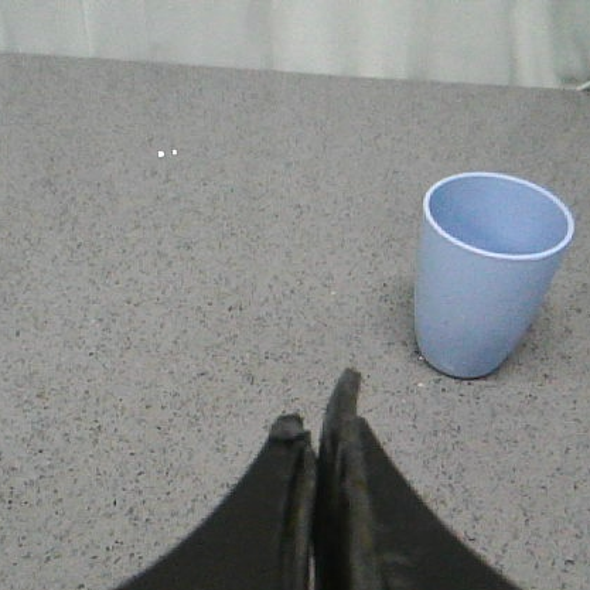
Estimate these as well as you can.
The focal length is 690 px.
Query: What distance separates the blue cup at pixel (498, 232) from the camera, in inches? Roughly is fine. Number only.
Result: 16
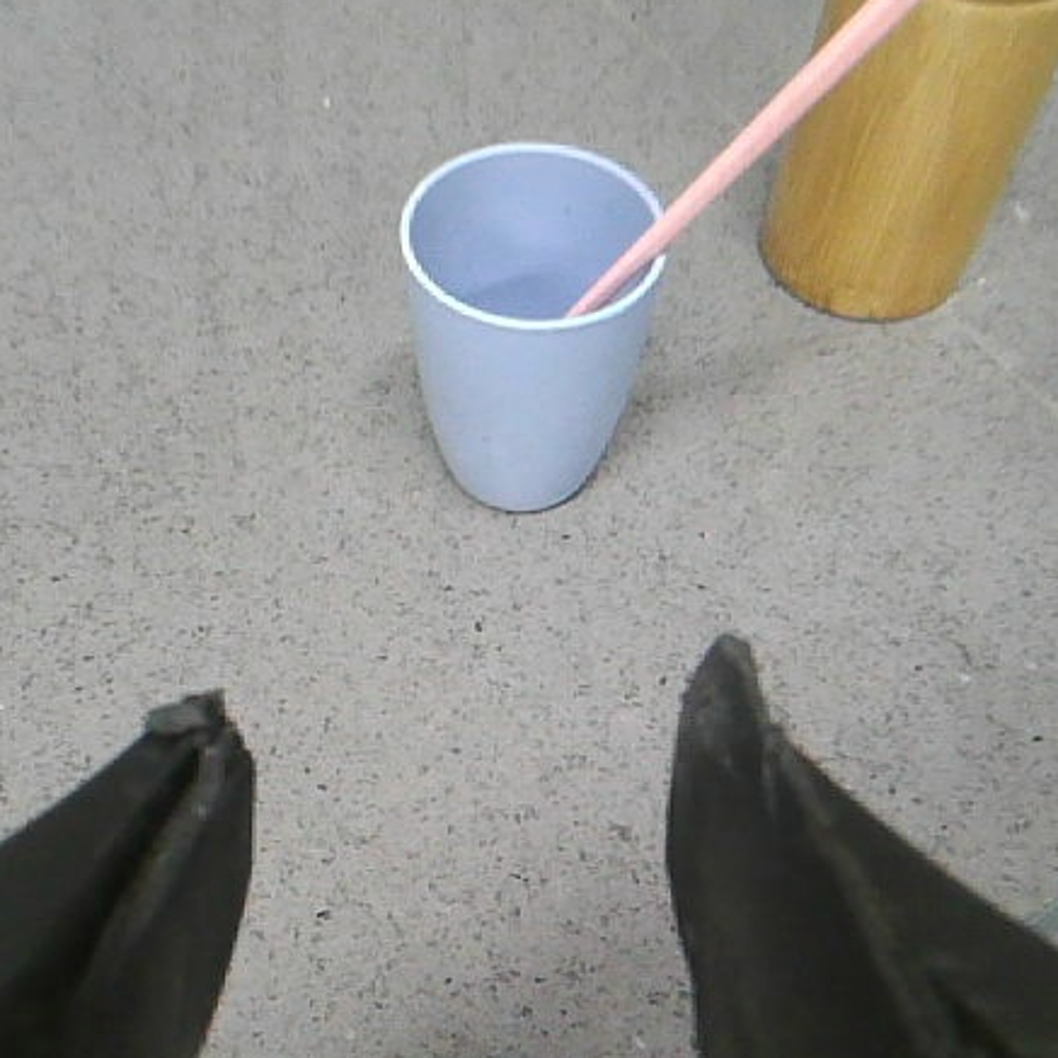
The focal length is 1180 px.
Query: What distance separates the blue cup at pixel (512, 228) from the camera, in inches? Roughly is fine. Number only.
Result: 15
